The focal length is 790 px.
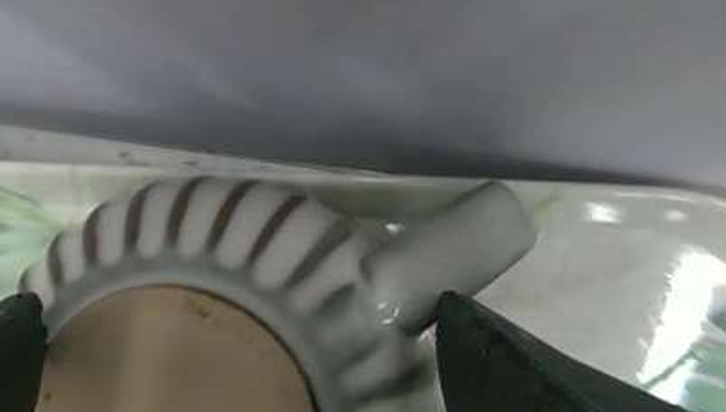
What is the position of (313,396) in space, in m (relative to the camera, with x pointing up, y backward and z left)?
(-0.032, -0.133, 0.009)

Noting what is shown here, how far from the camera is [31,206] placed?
22.0cm

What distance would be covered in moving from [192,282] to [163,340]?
0.012m

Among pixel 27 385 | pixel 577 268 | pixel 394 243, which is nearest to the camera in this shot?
pixel 27 385

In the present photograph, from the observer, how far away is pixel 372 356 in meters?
0.136

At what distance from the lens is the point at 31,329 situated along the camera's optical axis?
4.94 inches

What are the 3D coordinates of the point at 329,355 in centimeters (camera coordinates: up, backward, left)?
(-2.5, -13.3, 0.6)

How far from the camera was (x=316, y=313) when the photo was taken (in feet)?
0.439

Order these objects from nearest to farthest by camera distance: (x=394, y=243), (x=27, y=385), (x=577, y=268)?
(x=27, y=385), (x=394, y=243), (x=577, y=268)

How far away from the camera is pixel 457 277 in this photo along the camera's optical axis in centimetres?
15.3

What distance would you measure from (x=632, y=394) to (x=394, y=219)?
0.111 metres

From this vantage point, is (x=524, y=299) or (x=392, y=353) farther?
(x=524, y=299)

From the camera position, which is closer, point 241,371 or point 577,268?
point 241,371

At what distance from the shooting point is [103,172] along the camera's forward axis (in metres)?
0.208

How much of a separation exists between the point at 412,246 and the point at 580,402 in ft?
0.192

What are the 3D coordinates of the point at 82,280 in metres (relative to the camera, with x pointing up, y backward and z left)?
(-0.014, -0.137, 0.051)

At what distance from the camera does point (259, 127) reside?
0.190m

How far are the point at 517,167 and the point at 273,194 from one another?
7.1cm

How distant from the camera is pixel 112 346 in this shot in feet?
0.447

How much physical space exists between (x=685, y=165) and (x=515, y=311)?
5.6cm

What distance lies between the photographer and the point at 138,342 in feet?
0.445
